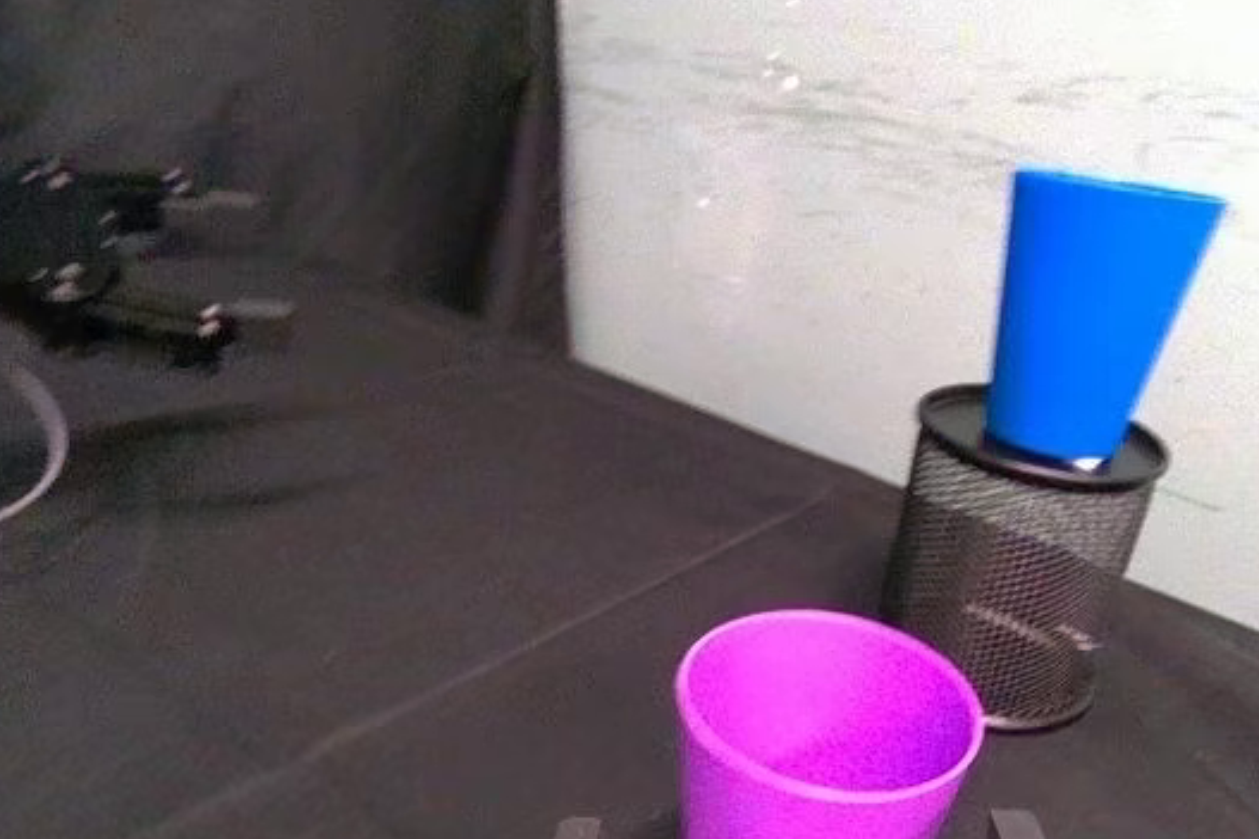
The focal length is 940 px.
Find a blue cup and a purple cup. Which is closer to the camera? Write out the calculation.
Blue cup: at (1102, 254), depth ≈ 26.5 cm
Purple cup: at (832, 737), depth ≈ 23.3 cm
Compare the depths: 23.3 < 26.5
Answer: purple cup
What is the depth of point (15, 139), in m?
0.675
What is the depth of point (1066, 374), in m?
0.285
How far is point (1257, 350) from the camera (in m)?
0.610
